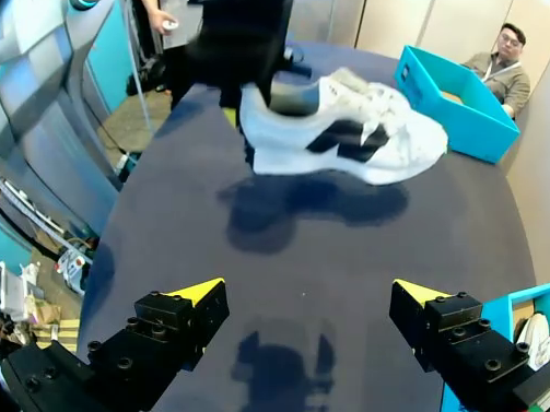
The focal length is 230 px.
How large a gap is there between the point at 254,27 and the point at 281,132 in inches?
5.00

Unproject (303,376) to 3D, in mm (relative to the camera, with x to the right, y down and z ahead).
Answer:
(29, 235, 252)

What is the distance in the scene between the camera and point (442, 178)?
0.412 m

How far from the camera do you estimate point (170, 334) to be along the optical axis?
0.067 m

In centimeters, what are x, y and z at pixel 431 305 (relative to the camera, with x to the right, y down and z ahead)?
(5.6, 3.8, 6.5)

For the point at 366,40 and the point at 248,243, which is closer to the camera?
the point at 248,243

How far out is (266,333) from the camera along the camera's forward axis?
0.941 ft

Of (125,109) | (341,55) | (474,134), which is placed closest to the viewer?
(474,134)

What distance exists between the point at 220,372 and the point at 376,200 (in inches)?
15.20

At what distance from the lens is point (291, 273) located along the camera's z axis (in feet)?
1.085

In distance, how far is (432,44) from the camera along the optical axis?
4.668 ft

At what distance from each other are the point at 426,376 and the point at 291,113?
1.404 ft

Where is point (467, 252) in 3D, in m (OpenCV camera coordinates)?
(0.363, 0.096, 0.321)

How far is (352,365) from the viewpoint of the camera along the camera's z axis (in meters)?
0.253

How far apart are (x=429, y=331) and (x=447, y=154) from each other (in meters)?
0.571

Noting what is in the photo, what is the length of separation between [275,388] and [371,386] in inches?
5.35

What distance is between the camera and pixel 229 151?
46.0 cm

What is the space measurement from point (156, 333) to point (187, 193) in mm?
371

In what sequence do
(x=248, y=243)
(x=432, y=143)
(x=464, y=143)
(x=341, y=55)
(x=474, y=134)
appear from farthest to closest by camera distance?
(x=341, y=55)
(x=464, y=143)
(x=474, y=134)
(x=248, y=243)
(x=432, y=143)

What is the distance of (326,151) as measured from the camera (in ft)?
0.864

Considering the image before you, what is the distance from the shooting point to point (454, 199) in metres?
0.383

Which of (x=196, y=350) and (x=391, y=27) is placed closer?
(x=196, y=350)

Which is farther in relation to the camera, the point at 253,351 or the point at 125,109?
the point at 125,109
